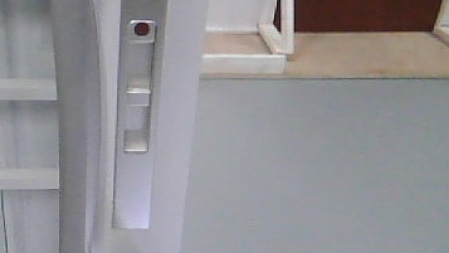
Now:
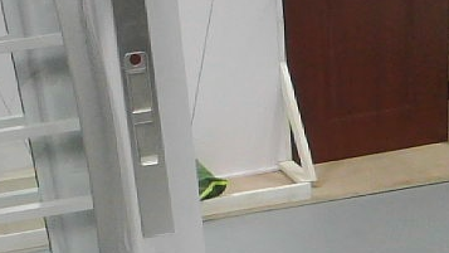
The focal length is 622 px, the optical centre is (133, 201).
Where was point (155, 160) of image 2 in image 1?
[143, 147]
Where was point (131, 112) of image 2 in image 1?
[124, 91]
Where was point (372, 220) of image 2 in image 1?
[337, 109]
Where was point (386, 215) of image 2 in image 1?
[352, 105]
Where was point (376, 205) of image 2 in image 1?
[345, 92]
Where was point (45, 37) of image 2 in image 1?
out of view
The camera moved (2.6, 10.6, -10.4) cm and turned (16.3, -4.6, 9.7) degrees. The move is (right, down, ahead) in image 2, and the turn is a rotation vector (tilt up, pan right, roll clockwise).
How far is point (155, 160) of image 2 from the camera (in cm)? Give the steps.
In image 1: (143, 147)
Lens distortion: small
Without the rotation = (143, 147) rotated by (-16.3, 4.6, -9.7) degrees = (200, 320)
Shift in y = 320 - 160 = 160 px
Pixels from centre = 320 - 201 = 119 px
Depth = (focal length * move down - pixels from centre * move ahead) / shift = (622 * 10.6 - 119 * (-10.4)) / 160 = (6593.2 - (-1237.6)) / 160 = 7830.8 / 160 = 48.9 cm
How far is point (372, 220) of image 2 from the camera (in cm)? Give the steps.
In image 1: (337, 109)
Lens distortion: small
Without the rotation = (337, 109) rotated by (-16.3, 4.6, -9.7) degrees = (388, 248)
Shift in y = 248 - 220 = 28 px
Pixels from centre = 248 - 201 = 47 px
Depth = (focal length * move down - pixels from centre * move ahead) / shift = (622 * 10.6 - 47 * (-10.4)) / 28 = (6593.2 - (-488.8)) / 28 = 7082 / 28 = 252.9 cm
